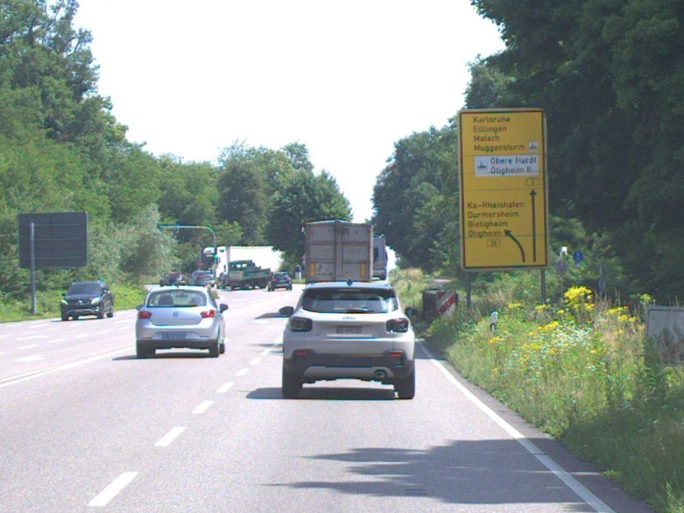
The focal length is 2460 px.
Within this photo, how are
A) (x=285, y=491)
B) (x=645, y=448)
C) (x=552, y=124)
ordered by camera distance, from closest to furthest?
(x=285, y=491)
(x=645, y=448)
(x=552, y=124)

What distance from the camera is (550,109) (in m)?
58.6

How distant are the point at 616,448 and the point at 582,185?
37832 mm

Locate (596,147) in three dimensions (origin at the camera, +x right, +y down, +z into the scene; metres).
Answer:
(5.85, -2.48, 56.59)

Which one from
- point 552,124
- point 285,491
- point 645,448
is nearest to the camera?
point 285,491

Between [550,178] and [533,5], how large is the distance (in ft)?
14.6

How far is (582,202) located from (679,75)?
7943 mm

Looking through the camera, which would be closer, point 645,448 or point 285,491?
point 285,491

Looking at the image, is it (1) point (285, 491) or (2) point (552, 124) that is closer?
(1) point (285, 491)

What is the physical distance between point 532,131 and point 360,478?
40.4 m

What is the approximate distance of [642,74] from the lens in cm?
5217

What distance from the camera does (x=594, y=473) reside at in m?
19.6

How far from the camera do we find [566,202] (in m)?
58.5

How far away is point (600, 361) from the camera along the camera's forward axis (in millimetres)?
26743

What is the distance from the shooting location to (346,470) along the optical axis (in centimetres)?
1956

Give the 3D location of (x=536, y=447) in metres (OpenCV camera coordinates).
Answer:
(1.77, 1.73, 22.41)

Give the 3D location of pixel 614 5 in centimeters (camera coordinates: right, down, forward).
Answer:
(597, -546, 5402)

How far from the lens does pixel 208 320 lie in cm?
4816

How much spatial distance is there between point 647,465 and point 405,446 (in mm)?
3717

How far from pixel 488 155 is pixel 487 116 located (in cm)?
89

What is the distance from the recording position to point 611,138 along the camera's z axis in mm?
56079

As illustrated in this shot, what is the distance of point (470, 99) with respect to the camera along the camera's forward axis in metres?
58.6
